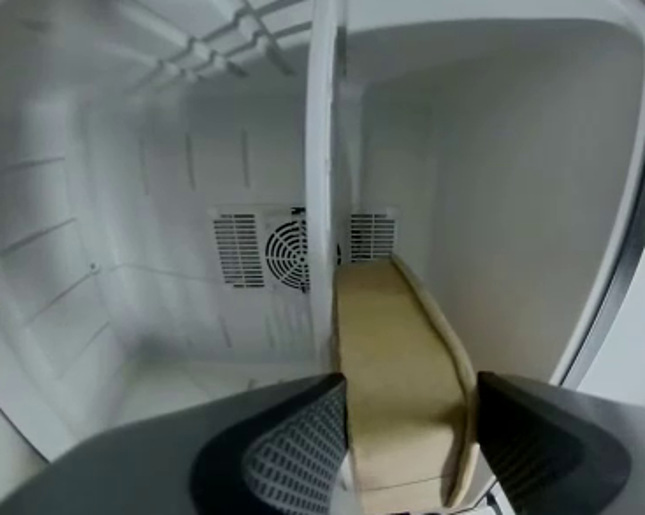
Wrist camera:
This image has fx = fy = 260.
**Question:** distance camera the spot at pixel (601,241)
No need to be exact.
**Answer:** 0.06 m.

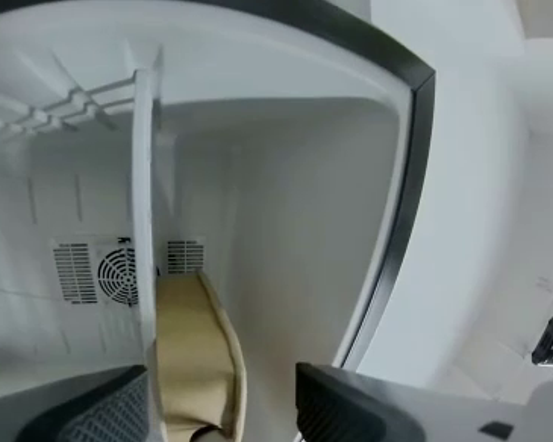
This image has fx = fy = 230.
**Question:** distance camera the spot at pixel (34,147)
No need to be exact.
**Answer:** 0.16 m.

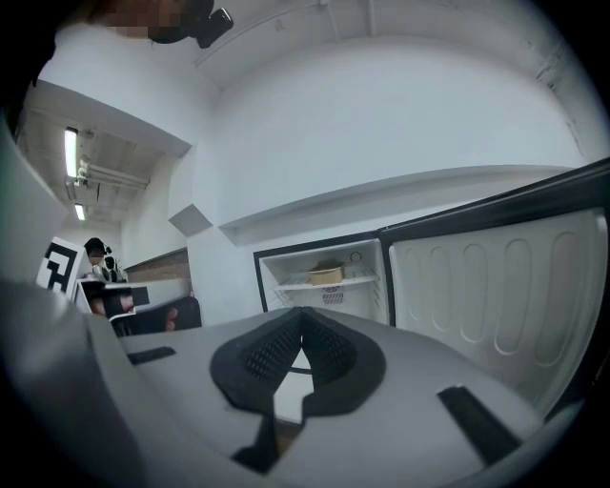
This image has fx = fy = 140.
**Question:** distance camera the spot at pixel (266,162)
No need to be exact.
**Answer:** 0.78 m.

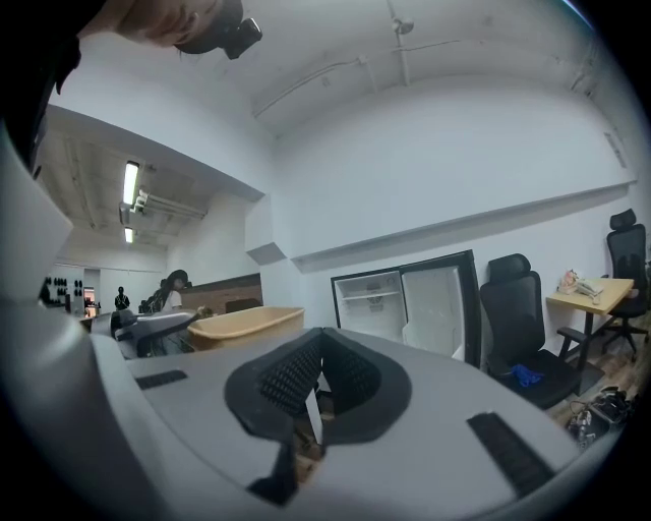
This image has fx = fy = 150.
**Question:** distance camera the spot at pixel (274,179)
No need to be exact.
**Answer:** 1.53 m.

